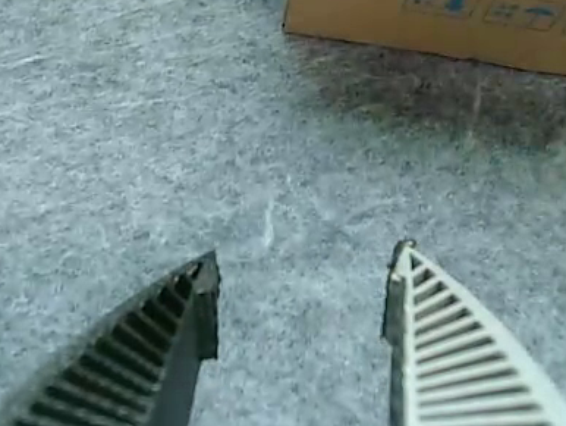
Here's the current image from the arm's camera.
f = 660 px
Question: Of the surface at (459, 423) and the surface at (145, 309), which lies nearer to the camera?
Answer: surface at (459, 423)

